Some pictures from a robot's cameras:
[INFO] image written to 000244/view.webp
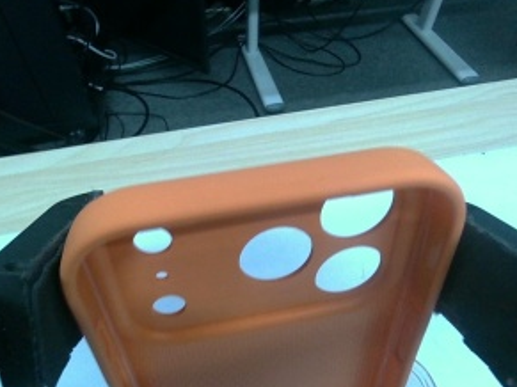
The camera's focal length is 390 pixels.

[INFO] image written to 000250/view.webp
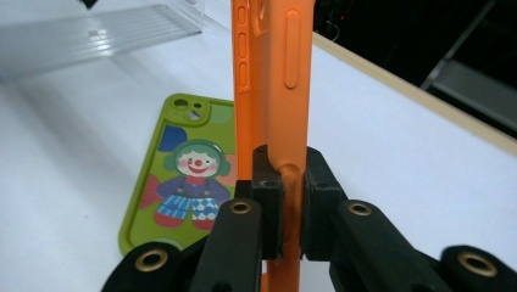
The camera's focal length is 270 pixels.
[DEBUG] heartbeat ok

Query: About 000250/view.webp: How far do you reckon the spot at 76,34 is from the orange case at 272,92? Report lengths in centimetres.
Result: 32.8 centimetres
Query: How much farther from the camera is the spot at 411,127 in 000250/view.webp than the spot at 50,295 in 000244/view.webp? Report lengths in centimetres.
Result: 24.8 centimetres
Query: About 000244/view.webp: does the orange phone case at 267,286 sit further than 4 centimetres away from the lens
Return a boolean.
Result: true
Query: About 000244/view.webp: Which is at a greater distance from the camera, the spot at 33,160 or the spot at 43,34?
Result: the spot at 43,34
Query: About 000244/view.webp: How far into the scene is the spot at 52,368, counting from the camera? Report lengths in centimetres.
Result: 6.6 centimetres
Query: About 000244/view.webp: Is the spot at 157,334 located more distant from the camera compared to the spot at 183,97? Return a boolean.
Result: false
